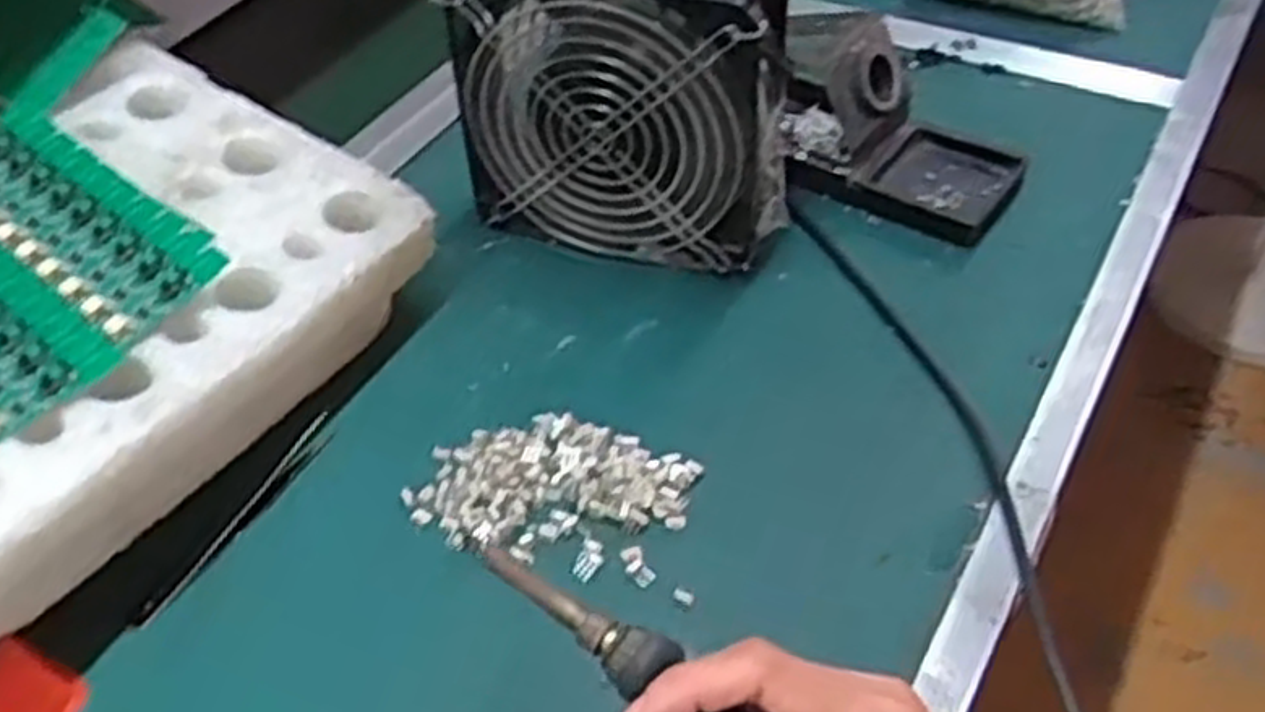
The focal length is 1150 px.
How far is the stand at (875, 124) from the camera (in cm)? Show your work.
Edges: (788, 83), (1025, 174)
True size ≈ 13.5 cm
Size in pixels = sqrt((1025 - 788)^2 + (174 - 83)^2) = 254 px
Distance = focal length * true size / size in pixels = 1150 * 13.5 / 254 = 61.1 cm
